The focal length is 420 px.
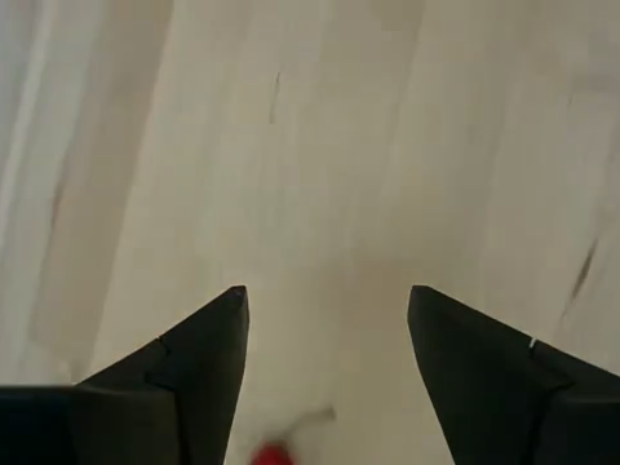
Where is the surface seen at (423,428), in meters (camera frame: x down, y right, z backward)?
(0.098, 0.056, -0.211)

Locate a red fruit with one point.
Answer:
(274, 455)

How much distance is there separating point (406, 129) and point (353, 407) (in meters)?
0.145

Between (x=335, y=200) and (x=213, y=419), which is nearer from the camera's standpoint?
(x=213, y=419)

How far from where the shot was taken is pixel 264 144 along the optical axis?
229mm

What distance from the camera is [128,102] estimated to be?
0.243m

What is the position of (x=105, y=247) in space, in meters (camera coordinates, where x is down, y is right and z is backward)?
(0.009, -0.122, -0.240)

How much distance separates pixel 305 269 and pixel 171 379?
0.163m

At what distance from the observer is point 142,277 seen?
0.236 metres

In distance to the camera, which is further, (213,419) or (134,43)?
(134,43)

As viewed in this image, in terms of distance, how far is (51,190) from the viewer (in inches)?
9.75

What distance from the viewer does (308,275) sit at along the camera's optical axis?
223mm

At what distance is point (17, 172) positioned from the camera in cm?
25.2

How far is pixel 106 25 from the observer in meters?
0.247

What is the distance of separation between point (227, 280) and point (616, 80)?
0.213 m

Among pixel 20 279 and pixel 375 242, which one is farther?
pixel 20 279

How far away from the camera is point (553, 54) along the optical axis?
0.208 meters

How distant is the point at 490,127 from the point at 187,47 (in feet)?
0.560
